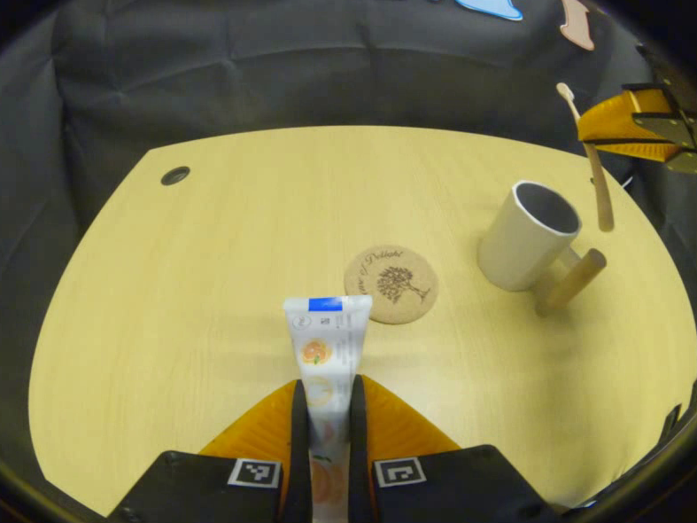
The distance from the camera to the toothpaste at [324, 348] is 123 mm.
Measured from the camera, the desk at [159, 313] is 258 mm away.
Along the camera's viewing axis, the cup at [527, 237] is 233 mm out.
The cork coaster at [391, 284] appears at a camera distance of 295 mm.
